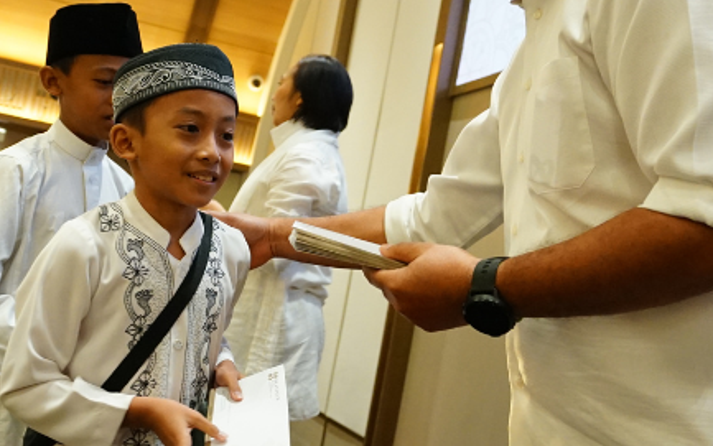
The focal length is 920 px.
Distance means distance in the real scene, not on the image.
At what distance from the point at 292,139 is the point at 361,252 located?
6.82 feet

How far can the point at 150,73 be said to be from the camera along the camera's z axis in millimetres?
1600

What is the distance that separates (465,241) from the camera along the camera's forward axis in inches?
54.4

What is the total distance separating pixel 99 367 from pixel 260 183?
1.61 metres

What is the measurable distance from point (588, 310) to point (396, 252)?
0.29 metres

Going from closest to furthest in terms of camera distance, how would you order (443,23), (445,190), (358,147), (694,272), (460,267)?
1. (694,272)
2. (460,267)
3. (445,190)
4. (443,23)
5. (358,147)

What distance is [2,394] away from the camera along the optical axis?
1440mm

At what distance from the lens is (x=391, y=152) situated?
4.46 meters

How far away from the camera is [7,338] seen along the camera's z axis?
71.6 inches

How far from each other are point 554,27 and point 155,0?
7055 millimetres

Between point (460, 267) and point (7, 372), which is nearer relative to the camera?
point (460, 267)

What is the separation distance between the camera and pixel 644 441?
0.83 m

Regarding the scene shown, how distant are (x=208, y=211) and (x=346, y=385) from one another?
275 cm

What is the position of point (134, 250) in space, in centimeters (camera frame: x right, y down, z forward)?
(-37, 5, 153)

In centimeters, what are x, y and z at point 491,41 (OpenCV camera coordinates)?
(52, -69, 356)

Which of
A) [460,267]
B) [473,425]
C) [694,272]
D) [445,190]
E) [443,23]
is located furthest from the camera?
[443,23]

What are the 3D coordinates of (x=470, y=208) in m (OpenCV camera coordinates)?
(0.17, -0.02, 1.36)

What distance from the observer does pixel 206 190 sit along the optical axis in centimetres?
156

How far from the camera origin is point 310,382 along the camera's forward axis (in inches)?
119

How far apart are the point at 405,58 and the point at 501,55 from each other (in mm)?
1132

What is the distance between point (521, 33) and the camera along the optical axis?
3256mm

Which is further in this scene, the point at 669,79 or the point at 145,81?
the point at 145,81

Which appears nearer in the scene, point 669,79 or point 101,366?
point 669,79
